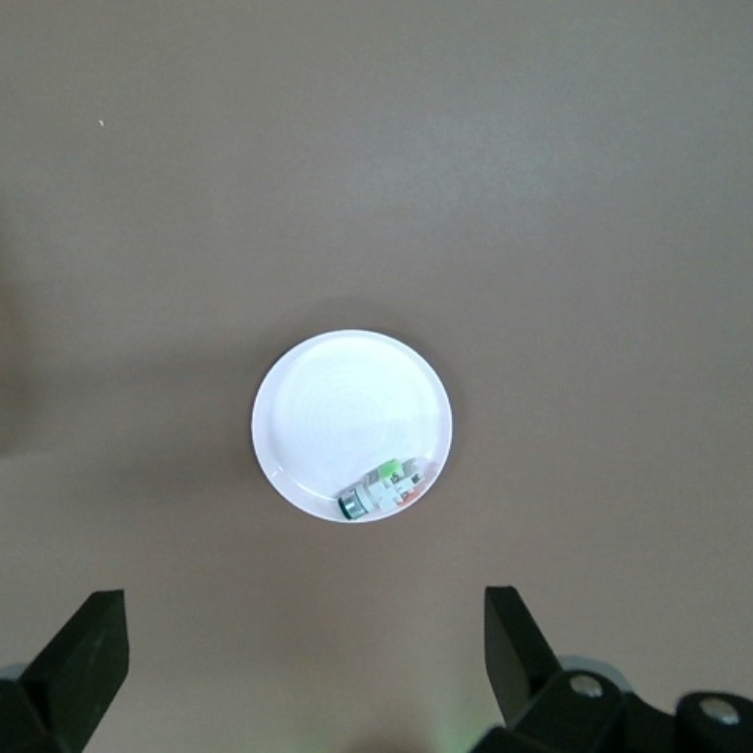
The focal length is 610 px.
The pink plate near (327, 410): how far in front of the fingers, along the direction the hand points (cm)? 40.7 centimeters.
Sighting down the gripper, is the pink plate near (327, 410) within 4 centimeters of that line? Yep.
